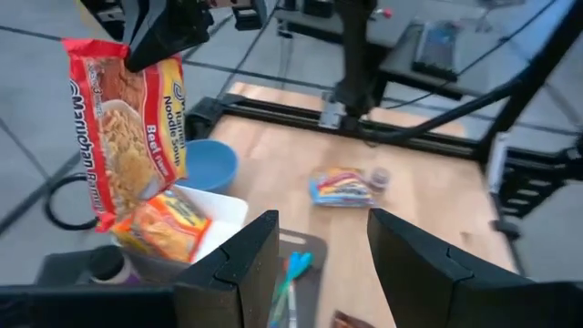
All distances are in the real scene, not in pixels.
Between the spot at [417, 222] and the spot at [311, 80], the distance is 2252 mm.
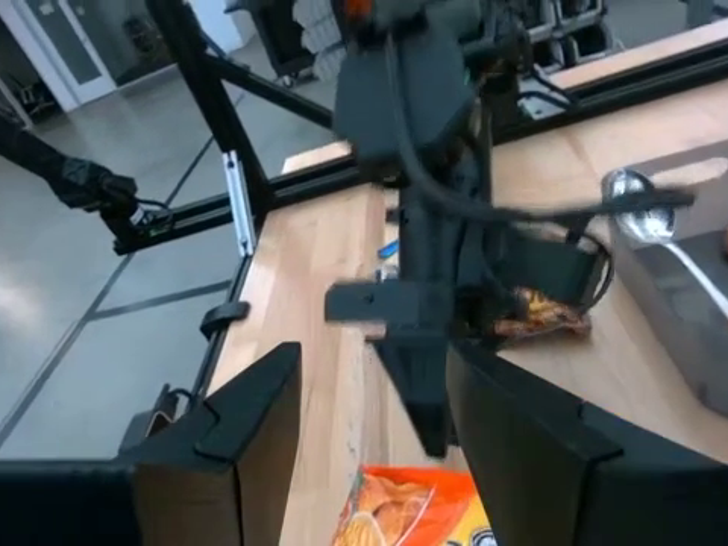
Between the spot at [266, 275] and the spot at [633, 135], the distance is 466 mm.
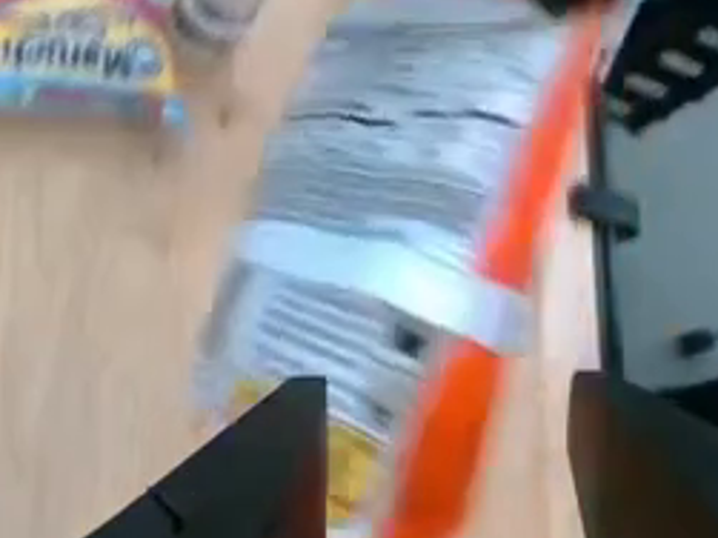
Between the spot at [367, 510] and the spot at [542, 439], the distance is 432 mm.
